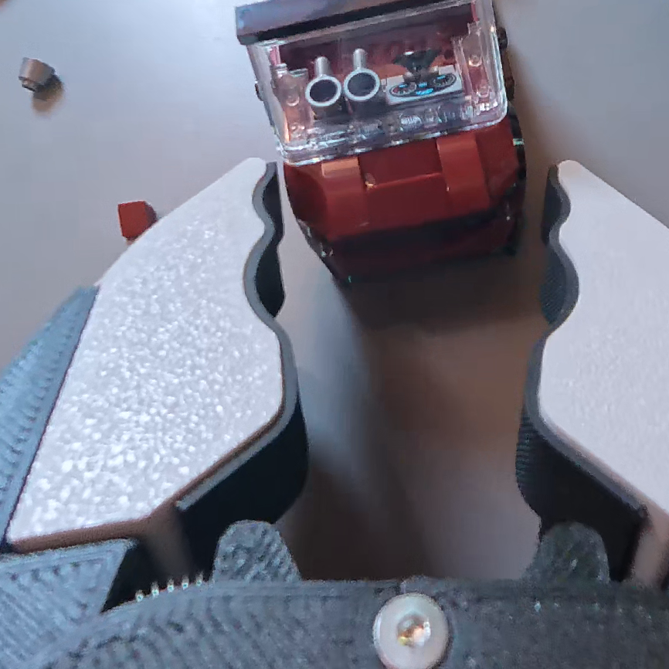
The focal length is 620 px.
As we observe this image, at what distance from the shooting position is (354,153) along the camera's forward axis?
0.122m

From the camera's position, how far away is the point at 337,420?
0.502 ft

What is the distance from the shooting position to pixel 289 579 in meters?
0.064

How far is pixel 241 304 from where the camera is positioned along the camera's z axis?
0.091 meters

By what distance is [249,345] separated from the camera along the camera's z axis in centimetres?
8.6

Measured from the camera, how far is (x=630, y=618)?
5.4 centimetres

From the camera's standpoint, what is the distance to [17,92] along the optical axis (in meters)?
0.199

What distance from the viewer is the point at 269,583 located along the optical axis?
63mm

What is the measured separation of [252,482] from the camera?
0.076m
